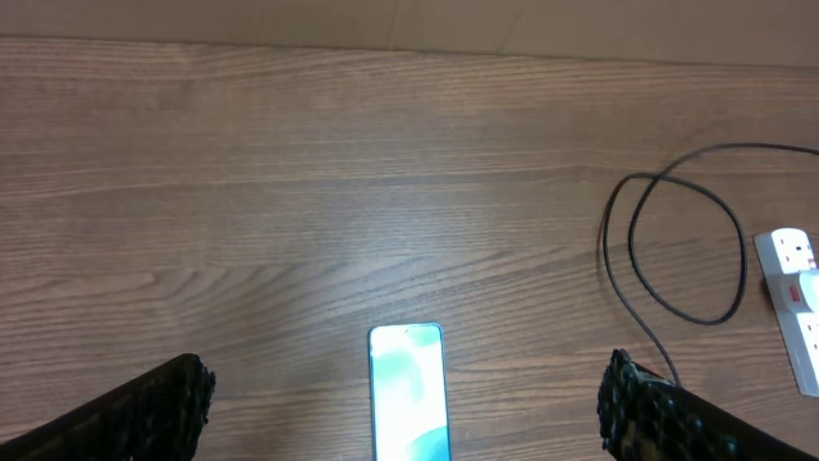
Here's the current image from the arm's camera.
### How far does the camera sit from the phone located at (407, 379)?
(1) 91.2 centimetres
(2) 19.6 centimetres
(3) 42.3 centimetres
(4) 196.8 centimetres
(3)

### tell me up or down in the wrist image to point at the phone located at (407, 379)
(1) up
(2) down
(2)

